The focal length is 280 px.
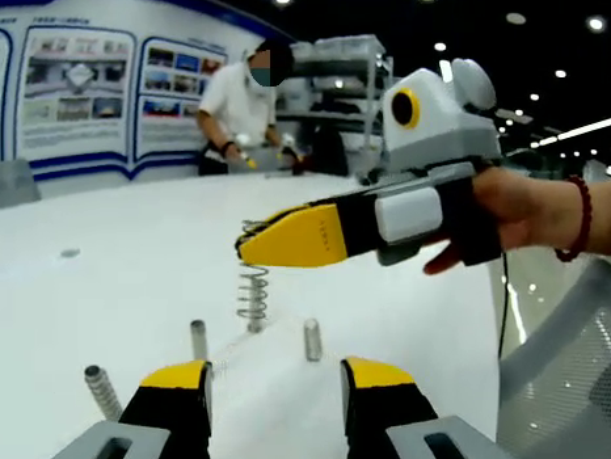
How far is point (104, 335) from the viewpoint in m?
0.208

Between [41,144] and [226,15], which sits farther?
[226,15]

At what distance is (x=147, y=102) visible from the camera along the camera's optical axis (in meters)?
1.859

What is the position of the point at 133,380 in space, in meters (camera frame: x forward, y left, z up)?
(0.170, 0.136, -0.125)

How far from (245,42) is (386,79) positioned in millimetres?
1610

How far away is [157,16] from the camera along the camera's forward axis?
160.2 cm

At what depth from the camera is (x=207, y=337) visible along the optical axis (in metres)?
0.245

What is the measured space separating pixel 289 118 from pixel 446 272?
2.473 metres

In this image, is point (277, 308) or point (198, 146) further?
point (198, 146)

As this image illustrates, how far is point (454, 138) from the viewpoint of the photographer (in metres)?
0.138

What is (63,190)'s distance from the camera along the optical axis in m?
1.457

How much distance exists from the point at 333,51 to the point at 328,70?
12.83 inches

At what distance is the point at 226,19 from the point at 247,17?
0.333 meters

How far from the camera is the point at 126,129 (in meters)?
1.775

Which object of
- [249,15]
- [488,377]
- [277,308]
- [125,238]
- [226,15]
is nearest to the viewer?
[488,377]

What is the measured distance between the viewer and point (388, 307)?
0.341 metres

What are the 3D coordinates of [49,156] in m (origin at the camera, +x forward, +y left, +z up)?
(1.279, 1.772, 0.529)

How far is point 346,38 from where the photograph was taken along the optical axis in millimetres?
2097

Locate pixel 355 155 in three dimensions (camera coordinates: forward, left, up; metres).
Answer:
(2.342, -0.448, 0.640)

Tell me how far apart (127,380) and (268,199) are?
2.469 feet

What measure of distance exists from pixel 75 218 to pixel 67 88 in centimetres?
163.4

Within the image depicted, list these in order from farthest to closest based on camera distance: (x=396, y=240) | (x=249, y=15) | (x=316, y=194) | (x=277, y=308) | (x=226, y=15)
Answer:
(x=249, y=15), (x=226, y=15), (x=316, y=194), (x=277, y=308), (x=396, y=240)

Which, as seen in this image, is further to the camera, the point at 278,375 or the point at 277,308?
the point at 277,308
